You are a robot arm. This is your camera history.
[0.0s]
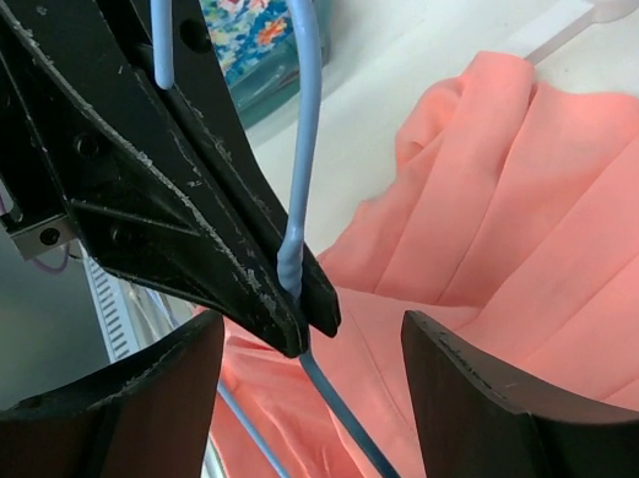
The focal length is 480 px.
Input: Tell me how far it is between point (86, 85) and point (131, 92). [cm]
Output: 1.0
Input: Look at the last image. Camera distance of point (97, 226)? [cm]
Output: 14.4
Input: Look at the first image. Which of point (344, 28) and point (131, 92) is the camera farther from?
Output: point (344, 28)
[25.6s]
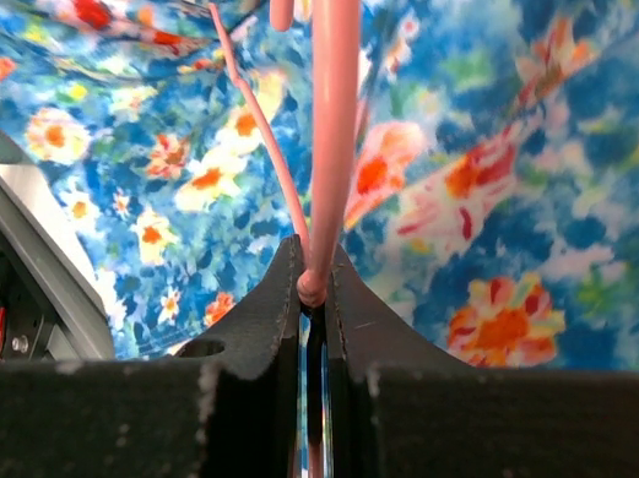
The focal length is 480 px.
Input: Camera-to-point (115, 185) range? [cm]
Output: 27.1
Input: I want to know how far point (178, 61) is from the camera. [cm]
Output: 27.5
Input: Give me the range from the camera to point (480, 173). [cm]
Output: 18.2
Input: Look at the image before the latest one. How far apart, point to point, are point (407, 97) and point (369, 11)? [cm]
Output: 13.8
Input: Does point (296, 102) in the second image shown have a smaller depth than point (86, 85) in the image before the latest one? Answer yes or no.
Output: No.
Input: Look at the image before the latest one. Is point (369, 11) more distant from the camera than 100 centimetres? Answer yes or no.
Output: No.
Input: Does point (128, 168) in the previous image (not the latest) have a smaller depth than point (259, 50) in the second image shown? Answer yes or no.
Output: Yes.
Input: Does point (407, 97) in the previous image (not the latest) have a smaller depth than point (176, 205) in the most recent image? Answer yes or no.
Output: No.
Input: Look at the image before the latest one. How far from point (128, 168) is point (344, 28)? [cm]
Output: 49.3
